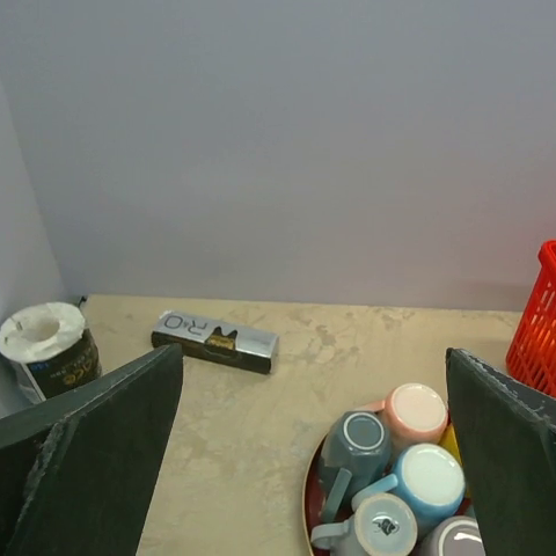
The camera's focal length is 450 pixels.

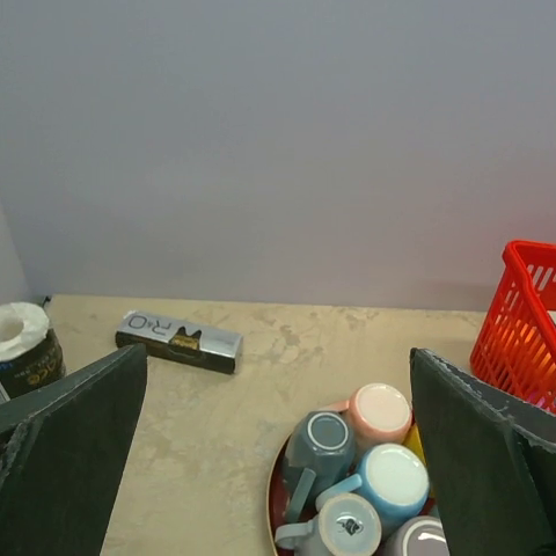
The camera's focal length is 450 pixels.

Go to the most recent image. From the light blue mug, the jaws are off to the left as seen in the photo.
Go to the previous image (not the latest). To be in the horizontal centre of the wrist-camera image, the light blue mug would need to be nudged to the left.
